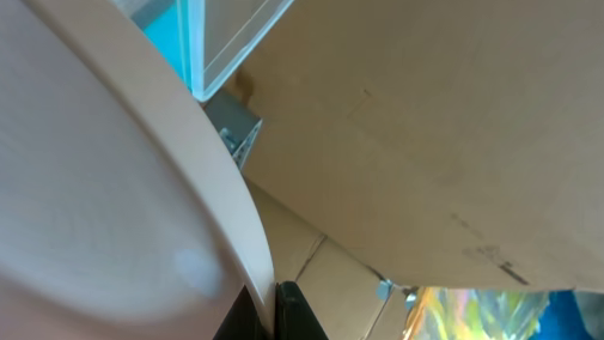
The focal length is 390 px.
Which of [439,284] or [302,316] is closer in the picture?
[302,316]

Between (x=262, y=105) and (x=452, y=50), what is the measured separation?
1.549 ft

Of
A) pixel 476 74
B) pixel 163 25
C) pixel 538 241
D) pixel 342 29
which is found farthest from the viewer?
pixel 538 241

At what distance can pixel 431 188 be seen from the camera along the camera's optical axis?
762 millimetres

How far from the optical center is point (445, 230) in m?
0.859

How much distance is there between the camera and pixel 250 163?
3.987 ft

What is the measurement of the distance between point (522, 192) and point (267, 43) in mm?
479

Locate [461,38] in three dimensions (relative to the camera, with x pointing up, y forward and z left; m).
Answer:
(0.155, 0.469, -0.187)

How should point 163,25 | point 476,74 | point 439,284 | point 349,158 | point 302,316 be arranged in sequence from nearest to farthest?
point 302,316
point 163,25
point 476,74
point 349,158
point 439,284

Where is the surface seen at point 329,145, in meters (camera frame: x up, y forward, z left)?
(0.053, 0.849, -0.058)

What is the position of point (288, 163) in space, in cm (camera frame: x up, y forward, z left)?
(1.8, 104.7, 3.7)

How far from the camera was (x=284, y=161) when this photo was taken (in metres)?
1.061

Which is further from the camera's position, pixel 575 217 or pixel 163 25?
pixel 575 217

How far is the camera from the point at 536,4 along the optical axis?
39.6 centimetres

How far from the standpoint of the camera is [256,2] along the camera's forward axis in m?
0.324

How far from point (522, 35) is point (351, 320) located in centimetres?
122.8

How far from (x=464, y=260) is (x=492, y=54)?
588 mm

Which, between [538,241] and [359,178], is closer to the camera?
[538,241]

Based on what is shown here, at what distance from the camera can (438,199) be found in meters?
0.773

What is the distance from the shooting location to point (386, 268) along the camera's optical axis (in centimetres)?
130.4

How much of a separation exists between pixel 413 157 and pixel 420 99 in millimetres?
151

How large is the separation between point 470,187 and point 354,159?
0.236m

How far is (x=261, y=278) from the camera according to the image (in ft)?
0.254
